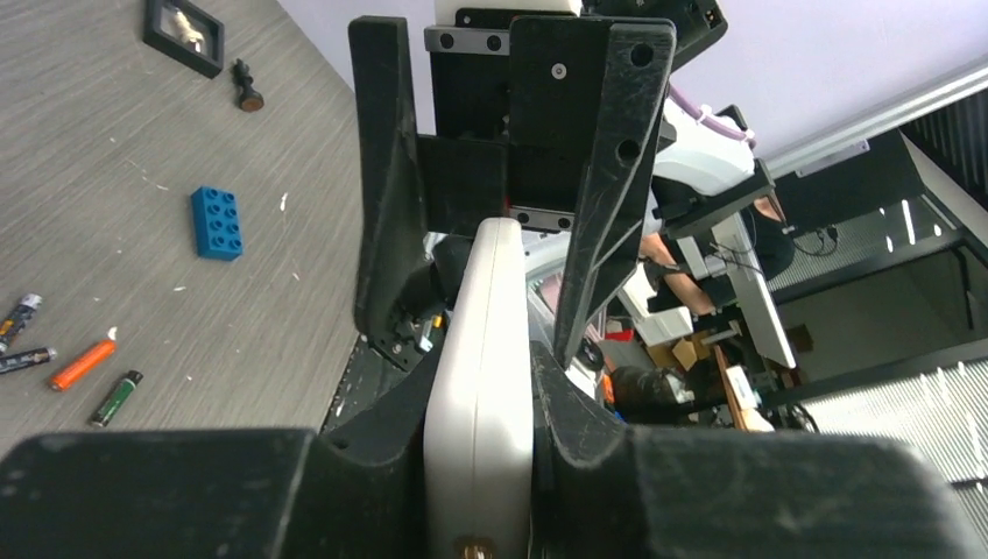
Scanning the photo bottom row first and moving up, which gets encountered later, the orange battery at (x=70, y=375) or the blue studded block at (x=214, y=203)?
The blue studded block

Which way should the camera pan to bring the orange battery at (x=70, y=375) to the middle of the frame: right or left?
Left

